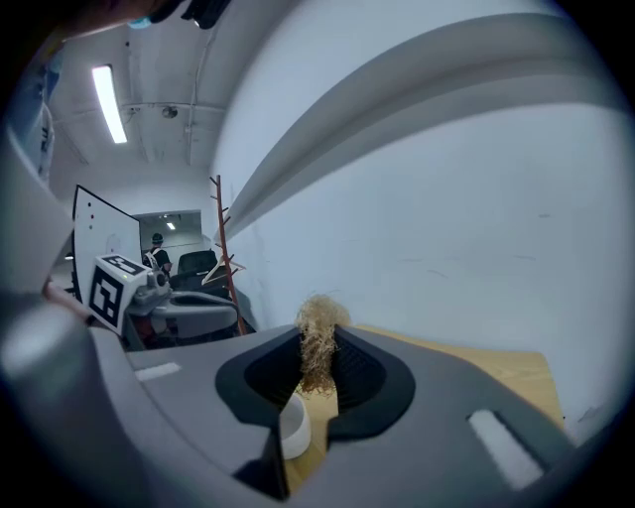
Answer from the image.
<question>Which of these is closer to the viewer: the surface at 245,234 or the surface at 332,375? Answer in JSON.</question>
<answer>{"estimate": "surface at 332,375"}</answer>
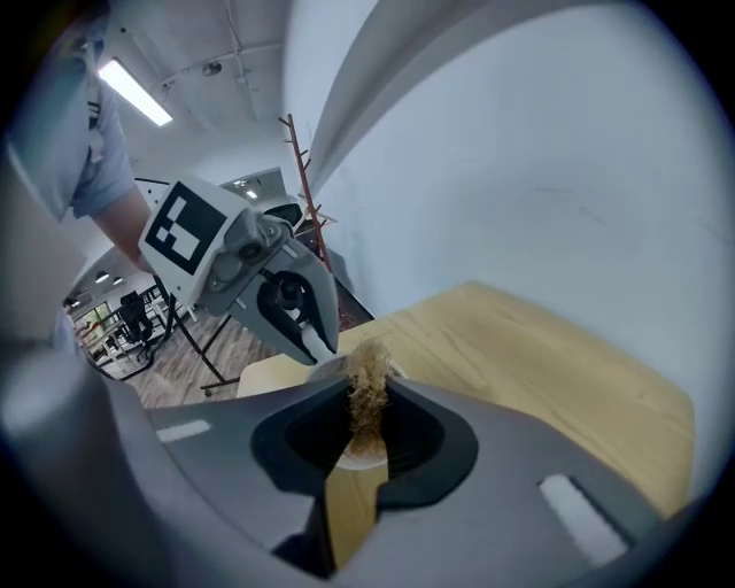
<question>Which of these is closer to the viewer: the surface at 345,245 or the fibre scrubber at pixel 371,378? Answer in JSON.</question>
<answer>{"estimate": "fibre scrubber at pixel 371,378"}</answer>
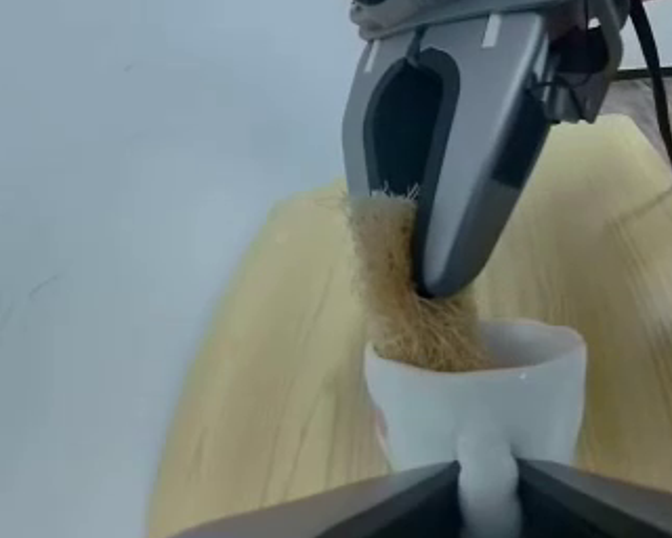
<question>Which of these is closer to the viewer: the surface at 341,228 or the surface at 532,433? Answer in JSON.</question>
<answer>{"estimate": "surface at 532,433"}</answer>
